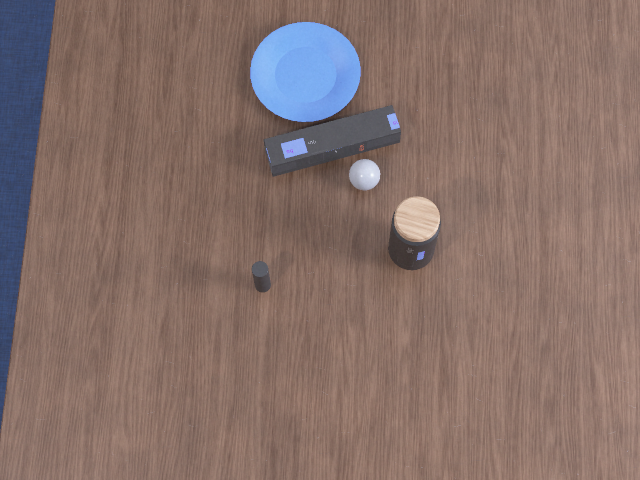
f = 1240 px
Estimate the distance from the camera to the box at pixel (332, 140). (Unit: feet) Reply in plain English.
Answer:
Somewhere near 5.6ft.
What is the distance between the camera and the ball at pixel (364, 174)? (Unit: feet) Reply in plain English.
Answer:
That's 5.5ft.
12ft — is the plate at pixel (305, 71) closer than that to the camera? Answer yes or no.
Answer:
Yes.
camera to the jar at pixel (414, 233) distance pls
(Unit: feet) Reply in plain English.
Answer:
It's roughly 5.1ft from the lens.
